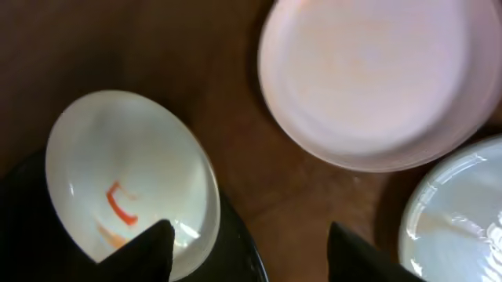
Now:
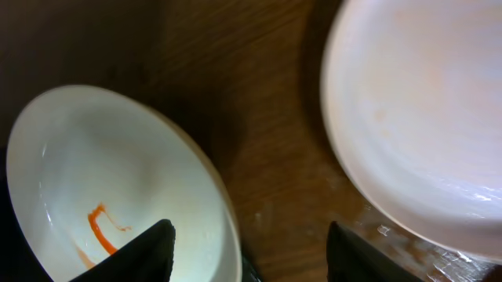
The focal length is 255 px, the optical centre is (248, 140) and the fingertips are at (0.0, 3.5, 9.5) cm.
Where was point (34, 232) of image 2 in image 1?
[66, 216]
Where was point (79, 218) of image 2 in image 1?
[99, 197]
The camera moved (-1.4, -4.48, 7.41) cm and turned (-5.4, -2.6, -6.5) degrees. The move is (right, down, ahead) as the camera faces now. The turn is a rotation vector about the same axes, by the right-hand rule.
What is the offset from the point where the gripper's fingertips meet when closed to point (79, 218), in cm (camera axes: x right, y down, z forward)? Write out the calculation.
Same point in image 1: (99, 197)
Lens distortion: small
Without the rotation = (99, 197) rotated by (5.4, 2.6, 6.5) degrees = (112, 155)
Shift in y = 155 - 218 = -63 px
Pixels from centre = 155 - 140 = 15 px
Depth = (focal length · move down - pixels from centre · move ahead) / shift = (255 · (-4.48) - 15 · 7.41) / (-63) = (-1142.4 - 111.15) / (-63) = -1253.55 / (-63) = 19.9 cm
Right of the camera ≈ -13.4 cm
Down from the camera ≈ 6.2 cm
Offset = (right, down, depth) - fingertips = (-13.4, 6.2, 19.9) - (0.0, 3.5, 9.5) = (-13.4, 2.7, 10.4) cm
Would the fingertips close on that exact spot? no
